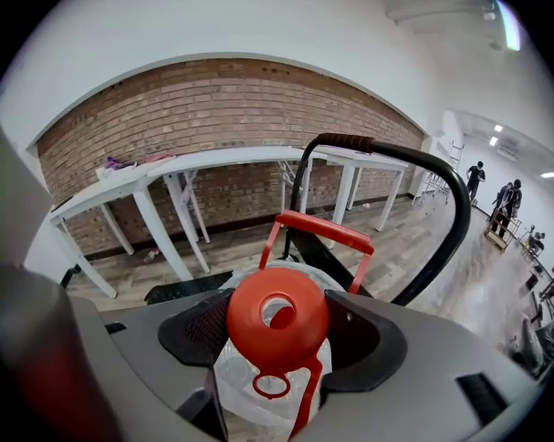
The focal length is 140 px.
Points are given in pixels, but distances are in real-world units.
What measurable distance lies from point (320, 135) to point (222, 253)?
3.471 feet

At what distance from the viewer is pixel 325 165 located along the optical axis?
1330mm

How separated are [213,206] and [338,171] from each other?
1.34 m

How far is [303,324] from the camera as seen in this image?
68 millimetres

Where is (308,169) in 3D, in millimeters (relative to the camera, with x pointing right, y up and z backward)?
(179, 296, -762)

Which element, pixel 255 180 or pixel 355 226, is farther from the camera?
pixel 355 226

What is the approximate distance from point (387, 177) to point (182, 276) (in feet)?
9.14

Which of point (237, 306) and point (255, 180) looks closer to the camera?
point (237, 306)

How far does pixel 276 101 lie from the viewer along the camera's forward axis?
0.89 metres

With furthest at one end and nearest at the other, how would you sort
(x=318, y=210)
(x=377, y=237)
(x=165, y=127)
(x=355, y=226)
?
(x=318, y=210) > (x=355, y=226) > (x=377, y=237) > (x=165, y=127)

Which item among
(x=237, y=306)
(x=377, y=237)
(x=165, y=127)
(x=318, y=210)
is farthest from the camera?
(x=318, y=210)

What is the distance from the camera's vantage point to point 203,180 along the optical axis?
1.01 m

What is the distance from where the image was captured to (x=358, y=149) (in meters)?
0.29

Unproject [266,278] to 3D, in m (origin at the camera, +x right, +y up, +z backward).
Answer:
(-0.007, -0.039, -0.088)

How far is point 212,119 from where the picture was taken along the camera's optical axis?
0.82 meters

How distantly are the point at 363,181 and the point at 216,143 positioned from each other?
5.858 ft

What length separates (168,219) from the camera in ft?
3.42

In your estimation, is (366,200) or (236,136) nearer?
(236,136)

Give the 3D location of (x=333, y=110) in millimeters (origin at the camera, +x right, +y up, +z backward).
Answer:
(532, 1050, -1059)

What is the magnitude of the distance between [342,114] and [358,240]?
1570 mm

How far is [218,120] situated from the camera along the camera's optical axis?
0.84m

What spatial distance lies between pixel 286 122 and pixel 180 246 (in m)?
1.44

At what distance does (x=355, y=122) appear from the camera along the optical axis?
1.18 meters
